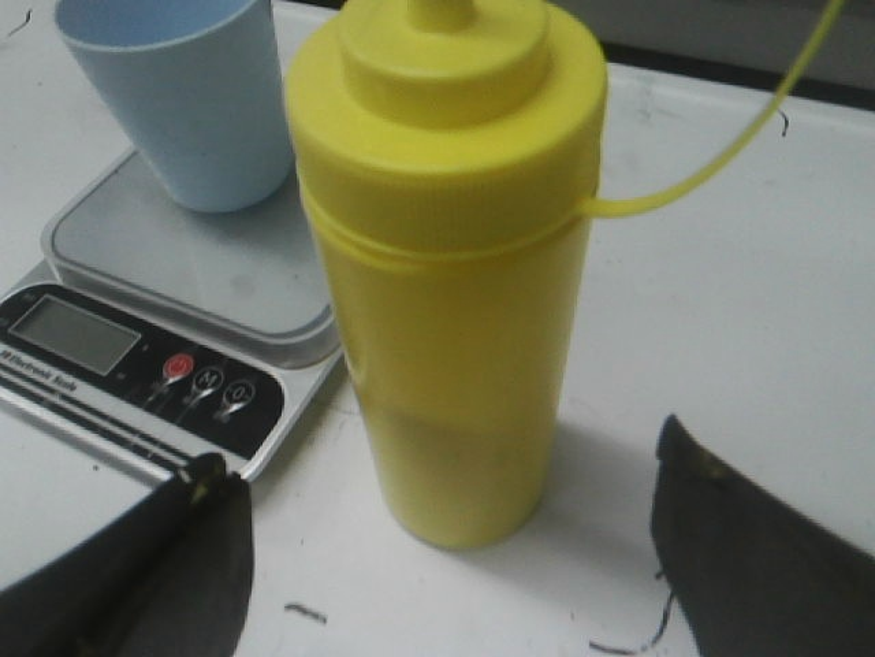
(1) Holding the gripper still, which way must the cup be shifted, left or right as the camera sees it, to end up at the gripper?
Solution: Right
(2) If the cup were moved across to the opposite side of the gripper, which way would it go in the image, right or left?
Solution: Right
